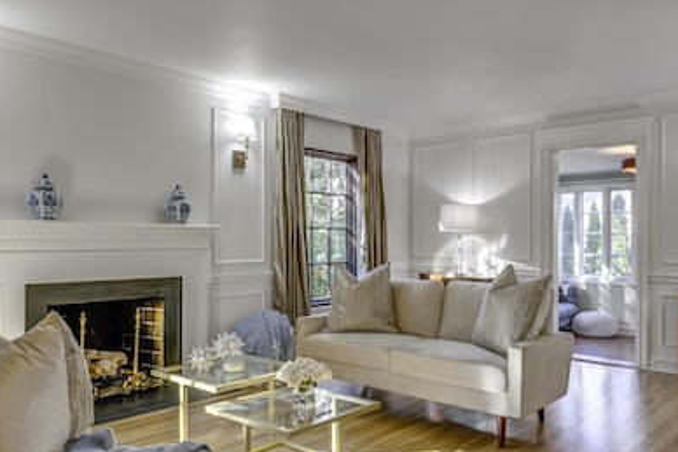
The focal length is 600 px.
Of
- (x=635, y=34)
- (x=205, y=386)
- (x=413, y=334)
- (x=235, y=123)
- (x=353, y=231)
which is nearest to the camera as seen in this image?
(x=205, y=386)

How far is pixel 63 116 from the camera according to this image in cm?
422

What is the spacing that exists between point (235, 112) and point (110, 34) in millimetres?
1463

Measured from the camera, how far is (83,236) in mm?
4115

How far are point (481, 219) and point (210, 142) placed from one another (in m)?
2.99

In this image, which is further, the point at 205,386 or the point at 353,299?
the point at 353,299

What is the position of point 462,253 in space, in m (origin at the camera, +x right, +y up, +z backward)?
(1.40, -0.32, -6.74)

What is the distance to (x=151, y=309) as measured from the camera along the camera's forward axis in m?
4.63

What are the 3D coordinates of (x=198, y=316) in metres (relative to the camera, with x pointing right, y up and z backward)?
(-1.12, -0.73, -4.82)

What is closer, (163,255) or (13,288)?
(13,288)

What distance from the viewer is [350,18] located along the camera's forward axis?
3622 millimetres

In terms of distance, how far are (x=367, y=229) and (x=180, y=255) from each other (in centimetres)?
237

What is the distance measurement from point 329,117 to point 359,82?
1044mm

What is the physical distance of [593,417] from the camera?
3928 mm

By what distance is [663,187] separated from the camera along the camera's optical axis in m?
5.29

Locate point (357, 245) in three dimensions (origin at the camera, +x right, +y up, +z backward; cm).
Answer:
(21, -21, -654)

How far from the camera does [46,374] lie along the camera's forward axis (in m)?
1.41

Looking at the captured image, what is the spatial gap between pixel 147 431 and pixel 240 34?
2581 mm

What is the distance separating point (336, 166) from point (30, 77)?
3.11 meters

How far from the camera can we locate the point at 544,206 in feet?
19.9

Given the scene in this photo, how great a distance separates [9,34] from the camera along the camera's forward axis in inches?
155

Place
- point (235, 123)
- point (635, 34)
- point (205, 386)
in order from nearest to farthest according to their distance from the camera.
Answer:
point (205, 386) → point (635, 34) → point (235, 123)

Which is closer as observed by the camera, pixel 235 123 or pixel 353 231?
pixel 235 123
